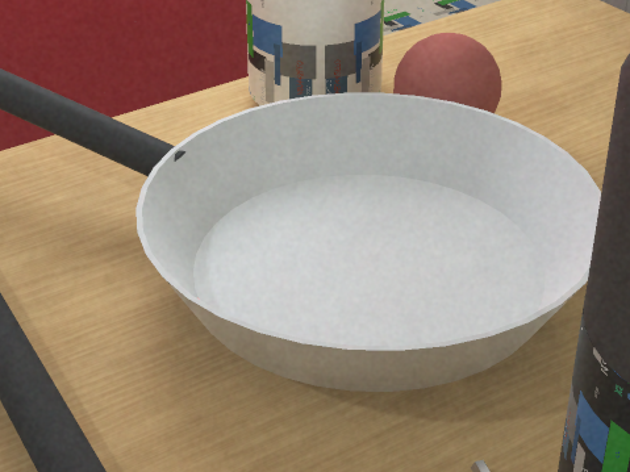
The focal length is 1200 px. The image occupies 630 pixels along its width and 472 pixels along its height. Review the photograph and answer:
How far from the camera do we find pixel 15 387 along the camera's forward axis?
0.529 metres

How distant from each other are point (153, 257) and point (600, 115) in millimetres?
349

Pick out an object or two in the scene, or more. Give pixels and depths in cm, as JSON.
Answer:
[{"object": "pan", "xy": [343, 226], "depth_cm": 67.0}, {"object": "jar", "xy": [315, 5], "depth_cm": 72.6}, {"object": "ball", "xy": [450, 71], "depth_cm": 71.4}]

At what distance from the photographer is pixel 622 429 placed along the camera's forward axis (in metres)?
0.345

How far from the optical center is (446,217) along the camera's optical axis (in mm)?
678

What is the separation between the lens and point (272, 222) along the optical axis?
0.673m

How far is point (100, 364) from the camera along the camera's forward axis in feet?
1.897

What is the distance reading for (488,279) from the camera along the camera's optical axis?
63.0 centimetres

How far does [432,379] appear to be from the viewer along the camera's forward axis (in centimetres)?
55.7

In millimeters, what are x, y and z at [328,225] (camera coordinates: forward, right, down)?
(671, 7, -6)

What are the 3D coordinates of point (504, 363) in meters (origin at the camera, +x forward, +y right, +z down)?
(0.580, 0.091, 0.061)

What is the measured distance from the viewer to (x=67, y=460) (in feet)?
1.606
